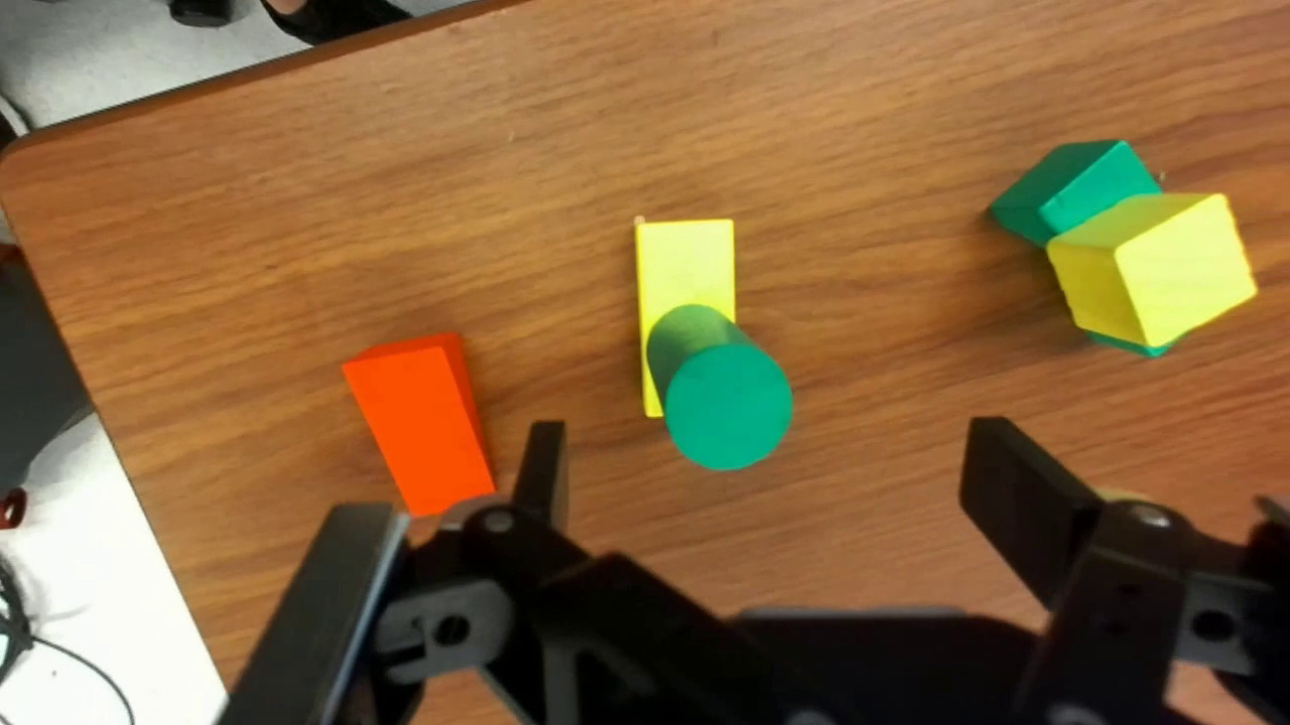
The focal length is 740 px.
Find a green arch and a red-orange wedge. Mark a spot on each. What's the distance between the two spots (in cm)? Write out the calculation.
Green arch: at (1083, 186), depth ≈ 20.4 cm
Red-orange wedge: at (423, 434), depth ≈ 23.0 cm
Offset across the image ≈ 20.2 cm
Depth offset = 23.0 - 20.4 = 2.6 cm
Total distance = sqrt(offset across the image^2 + depth offset^2) = sqrt(20.2^2 + 2.6^2) = 20.4 cm
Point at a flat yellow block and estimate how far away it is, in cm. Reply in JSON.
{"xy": [688, 264], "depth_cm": 22.2}
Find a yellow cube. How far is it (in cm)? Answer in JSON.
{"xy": [1174, 264], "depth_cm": 18.2}
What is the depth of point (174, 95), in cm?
22.0
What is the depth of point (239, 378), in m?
0.238
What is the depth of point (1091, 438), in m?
0.253
